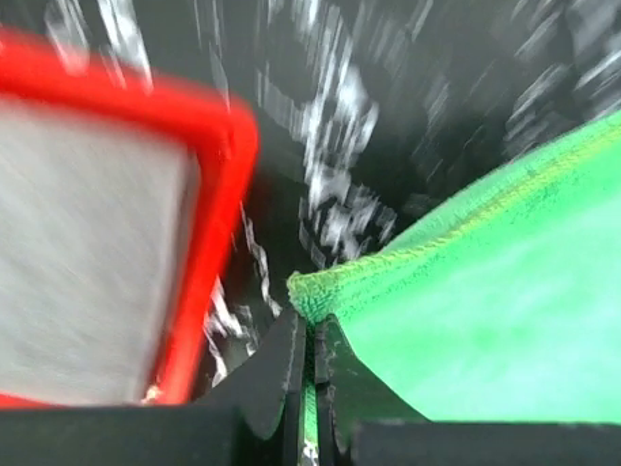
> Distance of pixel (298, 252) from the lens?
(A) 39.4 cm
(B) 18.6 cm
A
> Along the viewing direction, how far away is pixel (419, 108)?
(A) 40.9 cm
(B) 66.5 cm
A
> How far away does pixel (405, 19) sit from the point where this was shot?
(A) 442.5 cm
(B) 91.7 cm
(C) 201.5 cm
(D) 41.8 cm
D
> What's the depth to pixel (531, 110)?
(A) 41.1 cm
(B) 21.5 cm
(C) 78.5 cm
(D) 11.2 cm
A
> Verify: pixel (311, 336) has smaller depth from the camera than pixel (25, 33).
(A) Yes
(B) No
A
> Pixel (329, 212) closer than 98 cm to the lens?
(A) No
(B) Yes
B
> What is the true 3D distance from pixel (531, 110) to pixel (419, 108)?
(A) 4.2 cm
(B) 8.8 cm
B
